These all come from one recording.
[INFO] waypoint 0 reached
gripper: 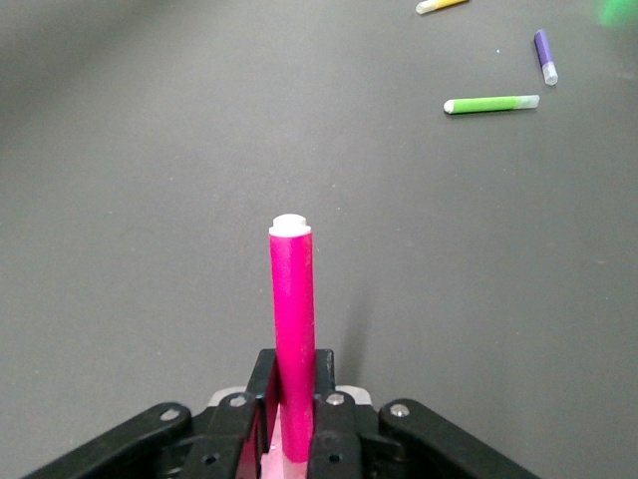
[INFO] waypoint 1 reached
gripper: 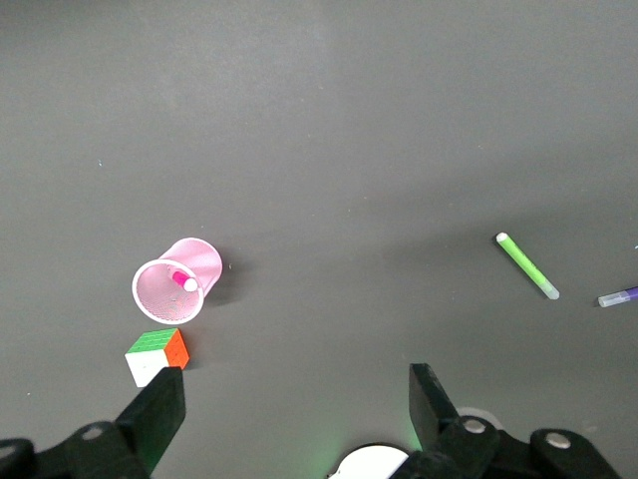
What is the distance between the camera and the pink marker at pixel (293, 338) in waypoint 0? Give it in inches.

I'd say 5.7 in.

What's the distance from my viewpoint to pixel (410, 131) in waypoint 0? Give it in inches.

17.2 in, roughly.

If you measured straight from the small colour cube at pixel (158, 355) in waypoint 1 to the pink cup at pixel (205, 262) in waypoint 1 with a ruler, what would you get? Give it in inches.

roughly 6.1 in

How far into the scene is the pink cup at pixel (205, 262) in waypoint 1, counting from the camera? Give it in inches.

Roughly 20.8 in from the viewpoint.

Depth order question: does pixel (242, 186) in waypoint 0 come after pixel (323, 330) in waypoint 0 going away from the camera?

Yes

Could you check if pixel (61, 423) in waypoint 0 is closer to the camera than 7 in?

No

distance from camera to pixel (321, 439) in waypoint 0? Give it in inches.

Pixel (321, 439) in waypoint 0 sits about 3.7 in away.

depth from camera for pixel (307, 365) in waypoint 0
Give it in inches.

5.8 in, roughly.

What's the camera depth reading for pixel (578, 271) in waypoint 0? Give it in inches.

Pixel (578, 271) in waypoint 0 sits about 13.8 in away.

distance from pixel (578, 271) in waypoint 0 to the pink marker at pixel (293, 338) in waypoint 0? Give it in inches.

Estimated: 12.6 in.

